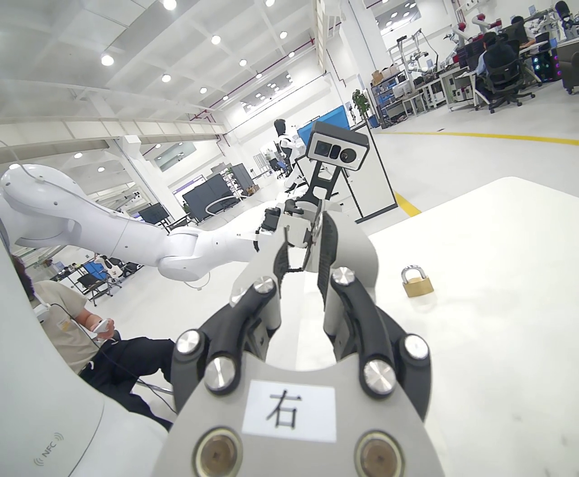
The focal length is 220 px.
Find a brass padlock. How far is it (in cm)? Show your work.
Location: (417, 287)
Opposite edges: (403, 285), (427, 276)
Apparent size = sqrt((427 - 403)^2 + (285 - 276)^2) = 26 px
Actual size ≈ 4.3 cm
Distance = focal length * actual size / apparent size = 220 * 4.3 / 26 = 36.4 cm
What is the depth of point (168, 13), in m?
2.938
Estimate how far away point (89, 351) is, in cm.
93.5
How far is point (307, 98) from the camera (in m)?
6.291
